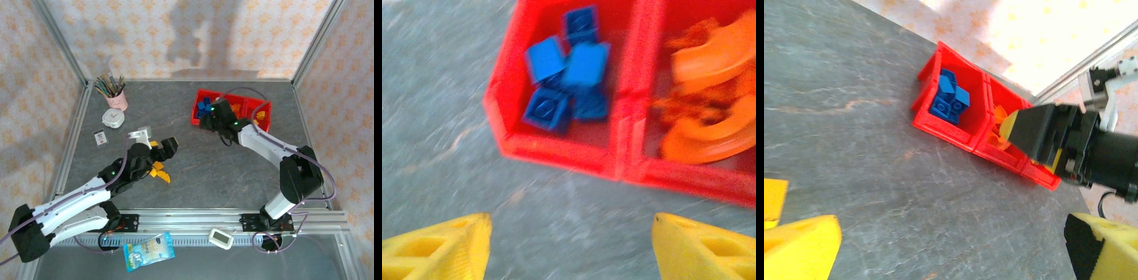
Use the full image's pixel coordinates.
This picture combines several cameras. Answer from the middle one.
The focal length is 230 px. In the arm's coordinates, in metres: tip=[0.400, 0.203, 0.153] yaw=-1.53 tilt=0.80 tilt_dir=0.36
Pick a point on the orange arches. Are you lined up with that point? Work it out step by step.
Orange arches: pixel (702, 140)
Spot straight below the gripper: (615, 215)
Gap right in the picture ≈ 0.074 m
Gap up in the picture ≈ 0.055 m
Picture right, in the arm's axes = (cos(yaw), sin(yaw)) = (cos(-1.53), sin(-1.53)) = (0.041, -0.999)
Picture up, in the arm's axes = (-sin(yaw), cos(yaw)) = (0.999, 0.041)
Move = gap right · picture right + gap up · picture up = 0.074 · (0.041, -0.999) + 0.055 · (0.999, 0.041) = (0.058, -0.072) m
Target = tip + move = (0.400, 0.203) + (0.058, -0.072) = (0.458, 0.131) m
Distance to move = √(0.058² + (-0.072)²) = 0.092 m
Lined up (within 0.02 m)? 0.092 ≥ 0.02, so no
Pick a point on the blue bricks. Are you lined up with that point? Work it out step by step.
Blue bricks: pixel (563, 76)
Spot straight below the gripper: (615, 215)
Gap right in the picture ≈ -0.032 m
Gap up in the picture ≈ 0.120 m
Picture right, in the arm's axes = (cos(yaw), sin(yaw)) = (cos(-1.53), sin(-1.53)) = (0.041, -0.999)
Picture up, in the arm's axes = (-sin(yaw), cos(yaw)) = (0.999, 0.041)
Move = gap right · picture right + gap up · picture up = -0.032 · (0.041, -0.999) + 0.120 · (0.999, 0.041) = (0.119, 0.037) m
Target = tip + move = (0.400, 0.203) + (0.119, 0.037) = (0.519, 0.240) m
Distance to move = √(0.119² + 0.037²) = 0.125 m
Lined up (within 0.02 m)? 0.125 ≥ 0.02, so no
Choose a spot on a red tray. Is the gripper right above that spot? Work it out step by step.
Red tray: pixel (557, 153)
Spot straight below the gripper: (615, 215)
Gap right in the picture ≈ -0.044 m
Gap up in the picture ≈ 0.054 m
Picture right, in the arm's axes = (cos(yaw), sin(yaw)) = (cos(-1.53), sin(-1.53)) = (0.041, -0.999)
Picture up, in the arm's axes = (-sin(yaw), cos(yaw)) = (0.999, 0.041)
Move = gap right · picture right + gap up · picture up = -0.044 · (0.041, -0.999) + 0.054 · (0.999, 0.041) = (0.052, 0.046) m
Target = tip + move = (0.400, 0.203) + (0.052, 0.046) = (0.452, 0.249) m
Distance to move = √(0.052² + 0.046²) = 0.069 m
Lined up (within 0.02 m)? 0.069 ≥ 0.02, so no
